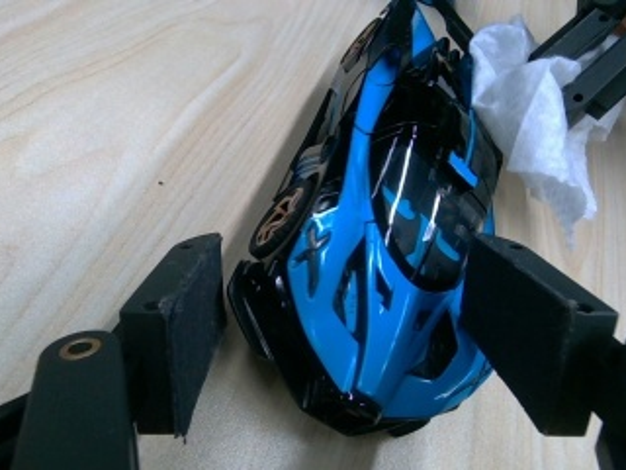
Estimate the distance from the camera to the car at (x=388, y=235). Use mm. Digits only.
89
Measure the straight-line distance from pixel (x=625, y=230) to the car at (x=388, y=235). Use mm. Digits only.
173
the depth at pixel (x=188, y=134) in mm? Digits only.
141
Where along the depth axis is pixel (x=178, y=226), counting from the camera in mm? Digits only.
122
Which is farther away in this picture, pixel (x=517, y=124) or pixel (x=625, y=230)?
pixel (x=625, y=230)
